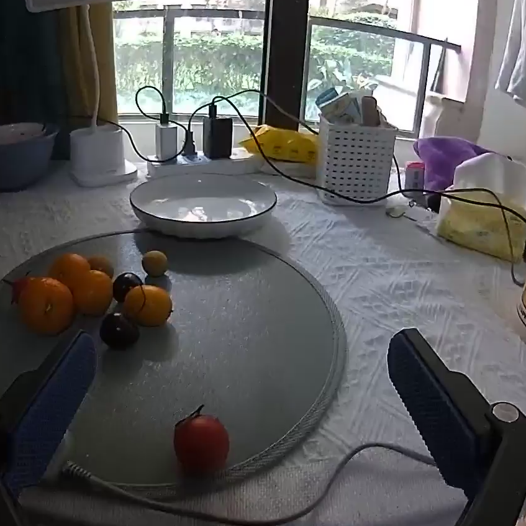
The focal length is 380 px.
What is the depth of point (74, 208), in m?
0.480
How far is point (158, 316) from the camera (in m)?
0.279
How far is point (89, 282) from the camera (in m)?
0.281
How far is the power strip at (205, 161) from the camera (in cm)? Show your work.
Actual size ≈ 18.9 cm
Edge pixels: (148, 165), (262, 159)
Size in the image = √((262 − 148)² + (165 − 159)²) = 114 px
Distance from the camera = focal length × actual size / size in the image = 380 × 18.9 / 114 = 63.0 cm
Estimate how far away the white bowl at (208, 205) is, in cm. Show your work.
Actual size ≈ 17.0 cm
Edge pixels: (131, 204), (272, 208)
Size in the image = √((272 − 131)² + (208 − 204)²) = 141 px
Distance from the camera = focal length × actual size / size in the image = 380 × 17.0 / 141 = 45.8 cm
